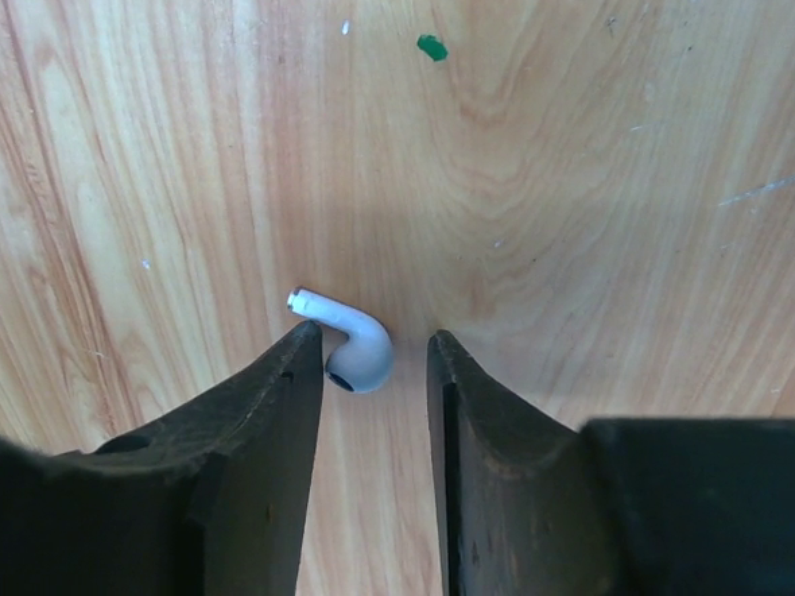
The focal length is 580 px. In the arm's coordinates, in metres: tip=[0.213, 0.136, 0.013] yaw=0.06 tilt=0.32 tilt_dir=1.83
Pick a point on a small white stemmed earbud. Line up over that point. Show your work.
Small white stemmed earbud: pixel (359, 355)
Going straight down, the gripper lands at: (372, 338)
Error right in the image ≈ -0.004 m
Error up in the image ≈ -0.006 m
Image right, in the arm's axes = (cos(yaw), sin(yaw)) = (cos(0.06), sin(0.06)) = (0.998, 0.060)
Image up, in the arm's axes = (-sin(yaw), cos(yaw)) = (-0.060, 0.998)
Move = error right * image right + error up * image up = -0.004 * (0.998, 0.060) + (-0.006) * (-0.060, 0.998) = (-0.004, -0.006) m
Goal = tip + move = (0.213, 0.136) + (-0.004, -0.006) = (0.209, 0.130) m
Distance to move = sqrt((-0.004)^2 + (-0.006)^2) = 0.007 m
Lined up before the move (within 0.02 m)? 0.007 < 0.02, so yes
